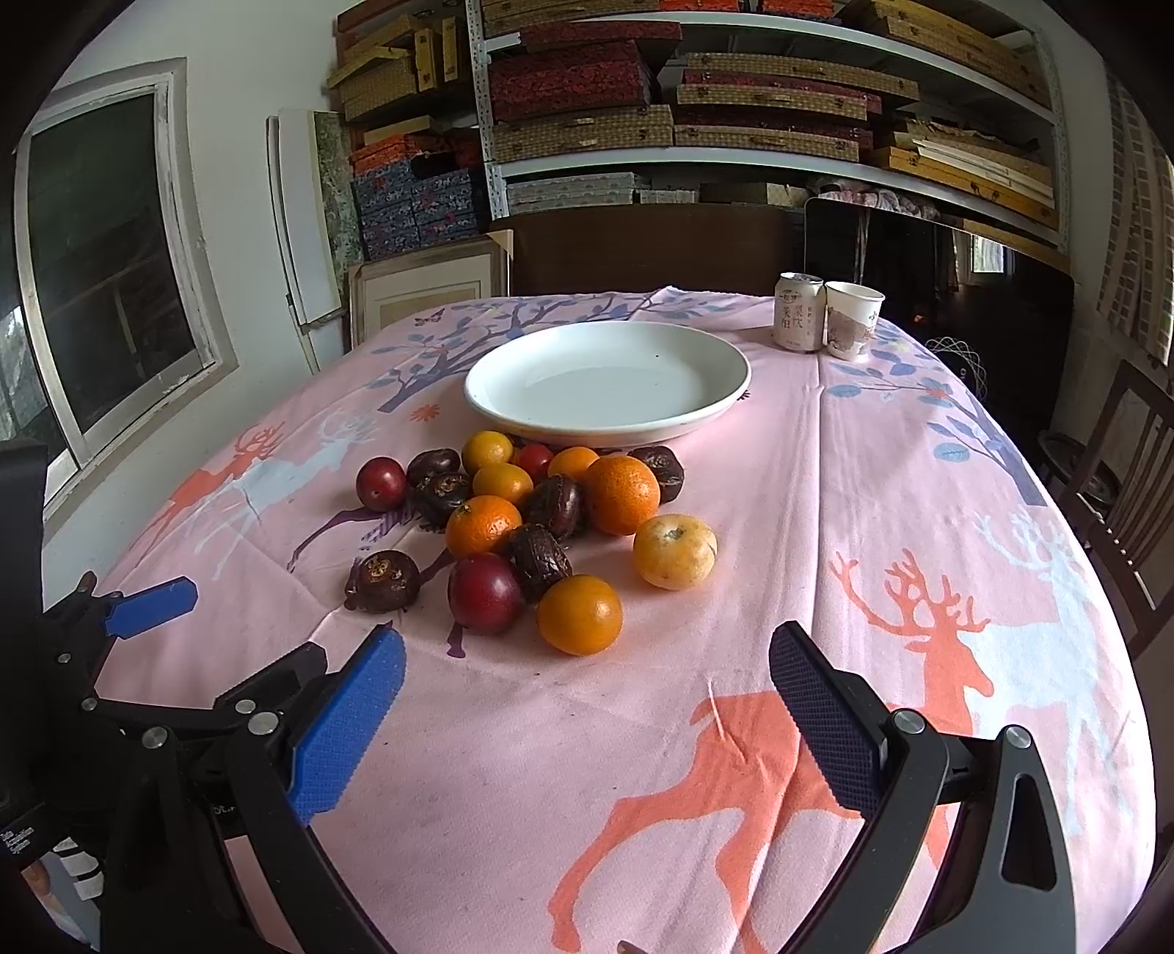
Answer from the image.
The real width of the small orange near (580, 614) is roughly 3.6 centimeters.
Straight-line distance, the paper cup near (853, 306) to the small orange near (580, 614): 44.9 centimeters.
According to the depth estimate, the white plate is 42.6 centimeters from the camera.
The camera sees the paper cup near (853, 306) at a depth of 40.4 centimeters.
